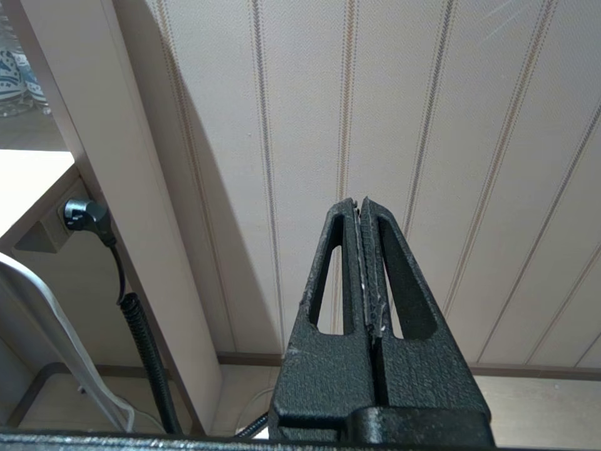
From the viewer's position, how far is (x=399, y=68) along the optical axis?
0.558 metres

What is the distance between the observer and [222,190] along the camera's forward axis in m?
0.717

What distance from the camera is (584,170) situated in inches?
24.99

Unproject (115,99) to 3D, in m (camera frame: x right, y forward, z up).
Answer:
(-0.229, 0.509, 0.156)

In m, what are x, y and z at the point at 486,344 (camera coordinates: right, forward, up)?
(0.443, 0.928, -0.283)

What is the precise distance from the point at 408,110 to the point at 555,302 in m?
0.566

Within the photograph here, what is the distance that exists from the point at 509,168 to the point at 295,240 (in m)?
0.398

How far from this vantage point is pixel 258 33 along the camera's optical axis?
0.544 m

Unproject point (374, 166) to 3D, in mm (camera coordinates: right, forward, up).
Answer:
(124, 661, 97)

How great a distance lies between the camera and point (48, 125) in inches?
20.03

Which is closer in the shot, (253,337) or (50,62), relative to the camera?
(50,62)

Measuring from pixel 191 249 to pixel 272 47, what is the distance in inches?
16.92

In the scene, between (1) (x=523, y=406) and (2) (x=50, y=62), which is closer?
(2) (x=50, y=62)

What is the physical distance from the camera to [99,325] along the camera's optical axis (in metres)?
0.947

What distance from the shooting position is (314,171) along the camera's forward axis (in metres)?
0.676

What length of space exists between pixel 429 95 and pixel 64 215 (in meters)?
0.494

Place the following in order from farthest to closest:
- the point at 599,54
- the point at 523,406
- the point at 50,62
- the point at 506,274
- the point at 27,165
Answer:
1. the point at 523,406
2. the point at 506,274
3. the point at 599,54
4. the point at 27,165
5. the point at 50,62

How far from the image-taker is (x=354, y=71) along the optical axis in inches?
22.27

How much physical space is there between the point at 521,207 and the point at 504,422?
55.1cm

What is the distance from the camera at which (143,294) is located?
575 millimetres

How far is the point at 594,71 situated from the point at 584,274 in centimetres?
42.7

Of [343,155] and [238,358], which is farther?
[238,358]

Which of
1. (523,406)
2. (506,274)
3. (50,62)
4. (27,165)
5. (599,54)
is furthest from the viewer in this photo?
(523,406)
